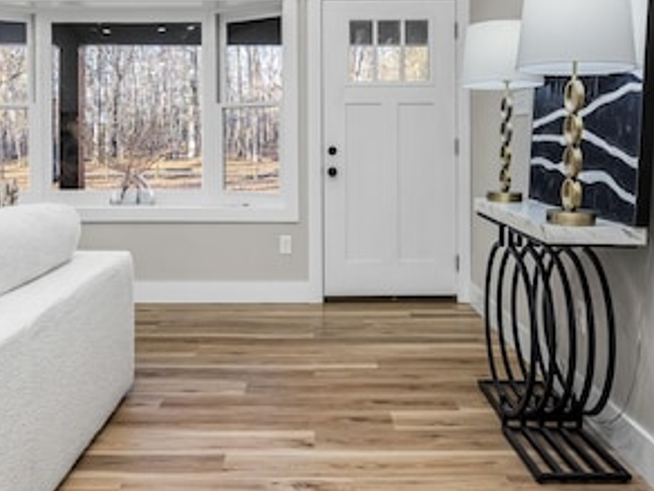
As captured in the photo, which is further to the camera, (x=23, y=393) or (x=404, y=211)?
(x=404, y=211)

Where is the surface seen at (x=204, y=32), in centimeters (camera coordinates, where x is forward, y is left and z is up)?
(444, 81, 141)

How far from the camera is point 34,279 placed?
7.36ft

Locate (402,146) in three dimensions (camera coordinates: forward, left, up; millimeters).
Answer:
(4278, -462, 622)

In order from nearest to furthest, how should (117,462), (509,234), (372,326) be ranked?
(117,462)
(509,234)
(372,326)

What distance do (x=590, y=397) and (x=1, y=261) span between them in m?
2.05

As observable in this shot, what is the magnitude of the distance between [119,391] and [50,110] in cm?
255

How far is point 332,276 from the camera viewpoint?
441cm

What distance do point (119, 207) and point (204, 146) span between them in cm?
68

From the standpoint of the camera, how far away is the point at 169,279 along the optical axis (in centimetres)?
440

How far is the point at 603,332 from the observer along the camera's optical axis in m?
2.49

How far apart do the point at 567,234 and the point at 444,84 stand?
7.90 feet

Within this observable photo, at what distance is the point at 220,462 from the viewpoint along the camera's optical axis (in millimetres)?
2284

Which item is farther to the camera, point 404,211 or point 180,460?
point 404,211

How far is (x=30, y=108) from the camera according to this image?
4461 mm

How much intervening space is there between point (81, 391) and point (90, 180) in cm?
266

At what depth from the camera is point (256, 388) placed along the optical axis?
2921 millimetres

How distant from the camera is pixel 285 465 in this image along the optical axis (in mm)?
2270

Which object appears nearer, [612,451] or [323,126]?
[612,451]

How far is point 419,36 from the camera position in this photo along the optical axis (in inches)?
166

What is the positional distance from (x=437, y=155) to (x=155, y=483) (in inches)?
108

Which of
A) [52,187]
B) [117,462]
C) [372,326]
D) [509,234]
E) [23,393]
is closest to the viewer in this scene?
[23,393]

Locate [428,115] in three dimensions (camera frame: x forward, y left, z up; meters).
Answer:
(4.26, -0.63, 0.82)
